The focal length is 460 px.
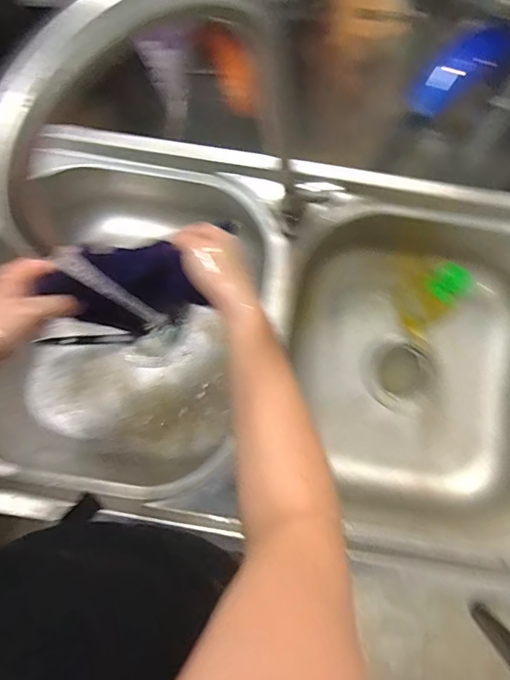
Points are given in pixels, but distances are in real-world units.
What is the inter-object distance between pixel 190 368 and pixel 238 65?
29.03 inches

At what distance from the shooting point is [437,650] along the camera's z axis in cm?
116.6

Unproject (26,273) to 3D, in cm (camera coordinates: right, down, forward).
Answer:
(-19.7, -6.3, 43.0)

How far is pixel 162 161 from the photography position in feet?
1.837

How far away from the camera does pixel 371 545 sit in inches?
19.26

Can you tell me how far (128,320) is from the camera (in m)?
0.512

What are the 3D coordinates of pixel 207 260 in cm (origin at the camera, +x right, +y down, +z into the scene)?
(-4.2, -7.9, 43.9)

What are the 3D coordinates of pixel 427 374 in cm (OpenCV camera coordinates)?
(25.3, 4.6, 65.6)

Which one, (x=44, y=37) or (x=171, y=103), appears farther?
(x=171, y=103)

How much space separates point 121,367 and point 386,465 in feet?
1.304

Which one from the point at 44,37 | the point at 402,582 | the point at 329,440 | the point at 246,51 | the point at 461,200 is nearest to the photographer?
the point at 44,37

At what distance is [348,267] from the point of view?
2.144ft

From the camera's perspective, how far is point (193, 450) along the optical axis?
66.0 cm

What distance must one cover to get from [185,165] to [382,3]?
145.1 centimetres

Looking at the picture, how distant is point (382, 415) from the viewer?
0.659 meters

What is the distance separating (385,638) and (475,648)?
0.212 meters

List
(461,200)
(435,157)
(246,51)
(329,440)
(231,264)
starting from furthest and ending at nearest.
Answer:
(435,157) → (246,51) → (329,440) → (461,200) → (231,264)

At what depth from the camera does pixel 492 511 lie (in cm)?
56.4

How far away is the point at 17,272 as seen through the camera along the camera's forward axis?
1.416 ft

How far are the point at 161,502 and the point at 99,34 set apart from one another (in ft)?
1.473

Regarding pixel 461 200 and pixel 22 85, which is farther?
pixel 461 200

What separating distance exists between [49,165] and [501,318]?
62.6 centimetres
